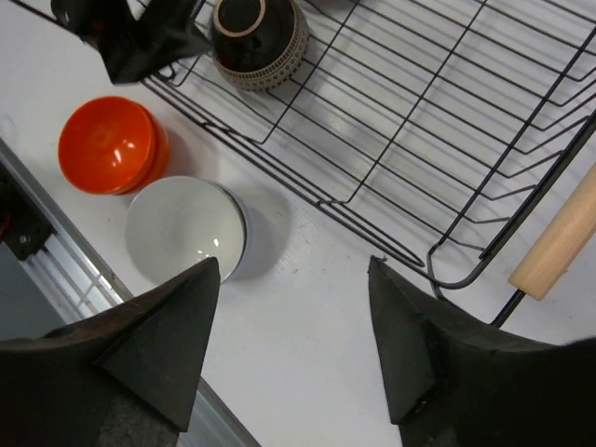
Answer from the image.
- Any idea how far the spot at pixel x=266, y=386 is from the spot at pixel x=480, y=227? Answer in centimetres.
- 29.7 centimetres
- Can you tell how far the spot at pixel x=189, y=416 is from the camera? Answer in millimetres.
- 115 millimetres
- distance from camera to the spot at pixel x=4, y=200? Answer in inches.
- 20.2 inches
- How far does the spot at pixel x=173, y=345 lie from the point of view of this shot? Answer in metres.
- 0.100 metres
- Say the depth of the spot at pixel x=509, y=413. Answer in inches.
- 2.0 inches
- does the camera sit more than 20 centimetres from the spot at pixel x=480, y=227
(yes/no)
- yes
